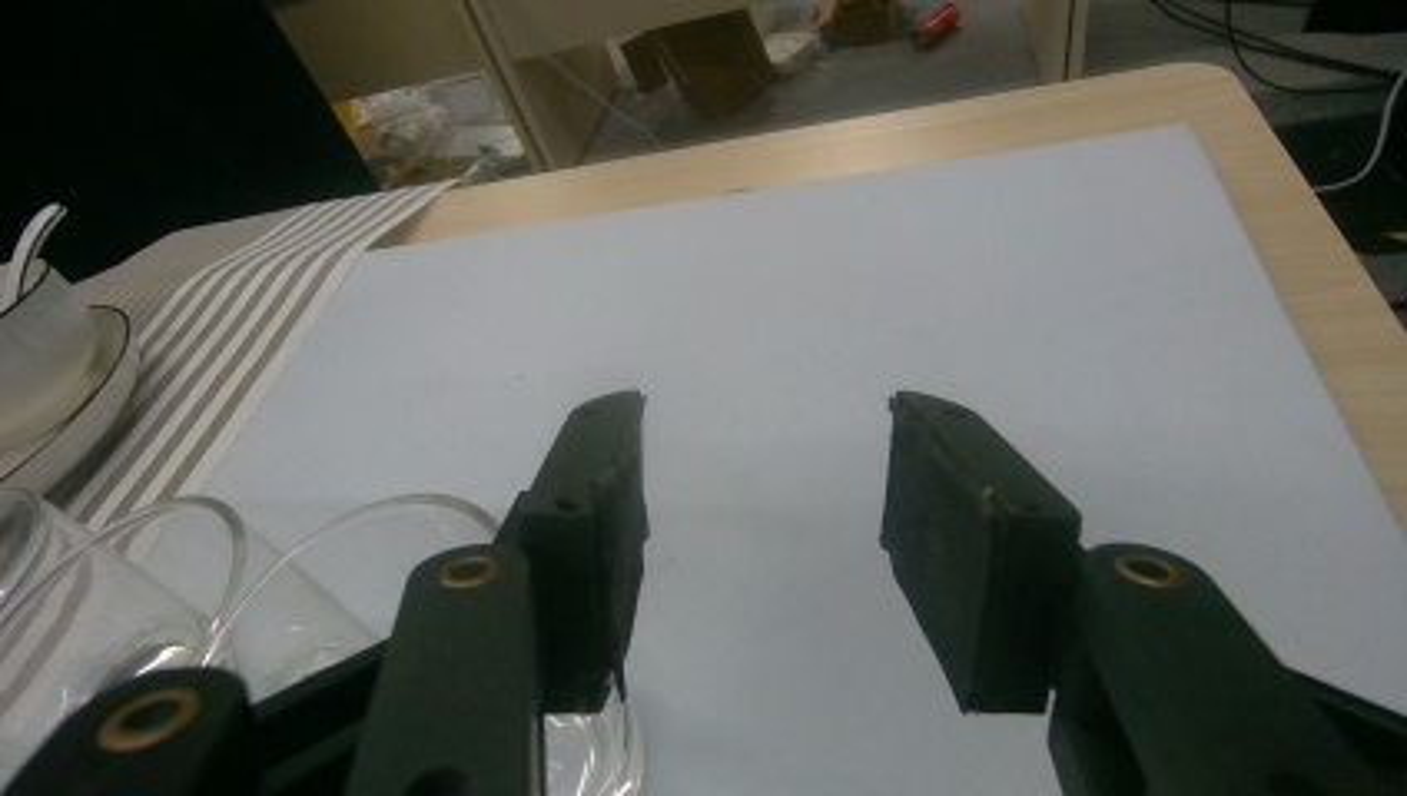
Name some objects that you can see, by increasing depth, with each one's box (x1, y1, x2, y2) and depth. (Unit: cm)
- white board: [209, 129, 1407, 796]; 25.4 cm
- white plate: [0, 305, 139, 491]; 35.9 cm
- white bowl: [0, 269, 100, 451]; 36.3 cm
- white spoon: [0, 202, 66, 312]; 38.9 cm
- striped cloth: [50, 182, 451, 527]; 42.0 cm
- cardboard box: [621, 10, 773, 113]; 182.4 cm
- clear plastic bag: [355, 96, 455, 189]; 227.3 cm

